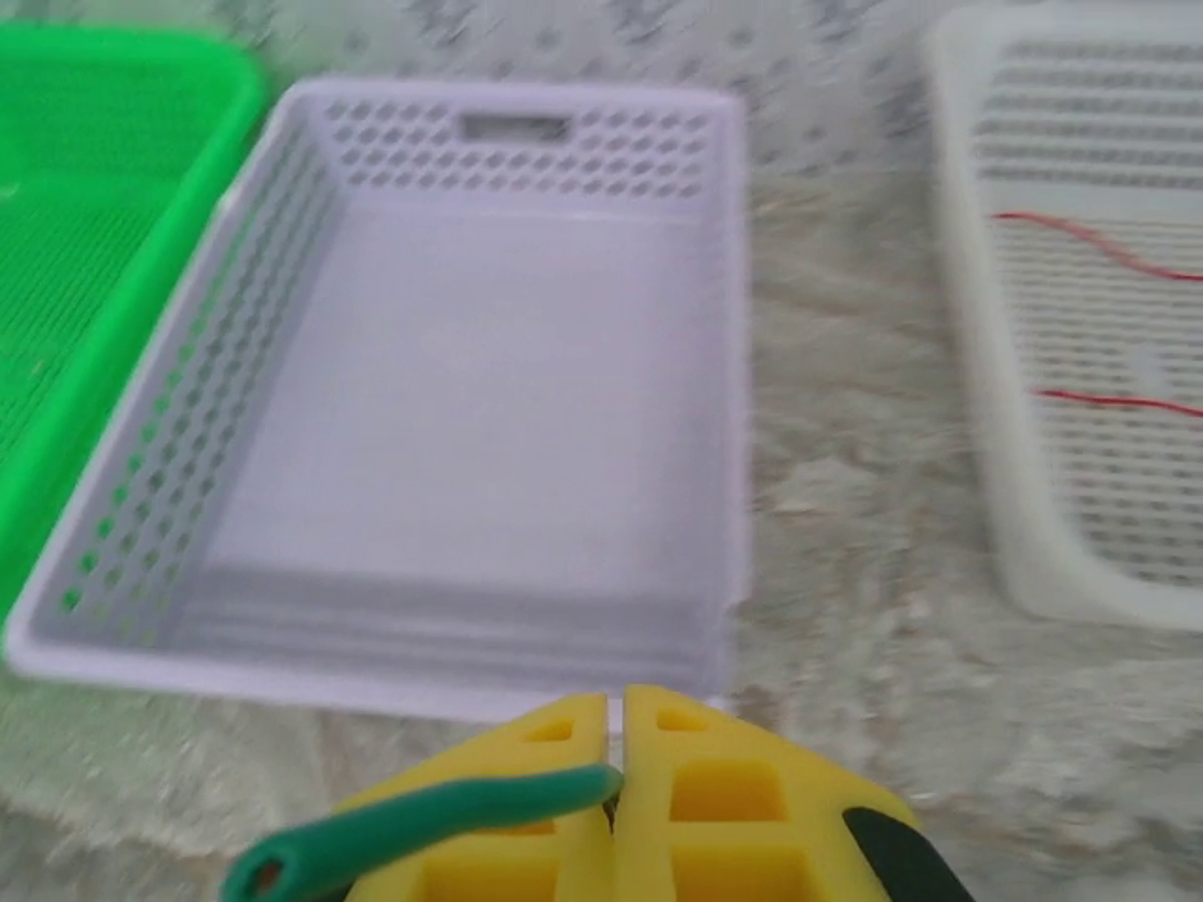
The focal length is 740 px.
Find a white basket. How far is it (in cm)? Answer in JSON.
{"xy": [420, 468], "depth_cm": 37.2}
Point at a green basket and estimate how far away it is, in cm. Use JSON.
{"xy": [126, 126], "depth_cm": 43.4}
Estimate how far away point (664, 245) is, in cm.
45.0
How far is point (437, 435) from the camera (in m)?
0.382
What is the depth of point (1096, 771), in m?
0.294
